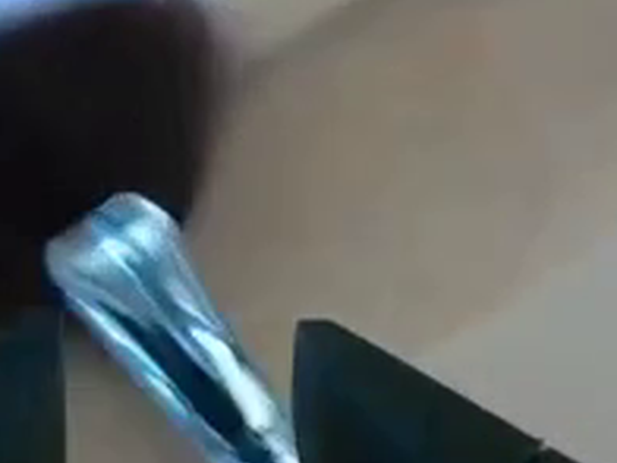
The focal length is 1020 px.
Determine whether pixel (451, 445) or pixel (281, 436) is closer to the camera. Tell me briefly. Pixel (451, 445) is in front.
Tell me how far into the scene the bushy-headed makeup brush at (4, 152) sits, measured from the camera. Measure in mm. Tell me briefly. The bushy-headed makeup brush at (4, 152) sits about 143 mm away.
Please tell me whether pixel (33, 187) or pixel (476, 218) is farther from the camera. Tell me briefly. Pixel (476, 218) is further.
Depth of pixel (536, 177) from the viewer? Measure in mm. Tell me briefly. Roughly 170 mm from the viewpoint.
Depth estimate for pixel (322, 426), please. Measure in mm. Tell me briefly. It's 97 mm away.
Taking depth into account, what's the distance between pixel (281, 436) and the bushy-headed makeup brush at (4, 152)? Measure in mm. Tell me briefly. Around 56 mm, point to point.
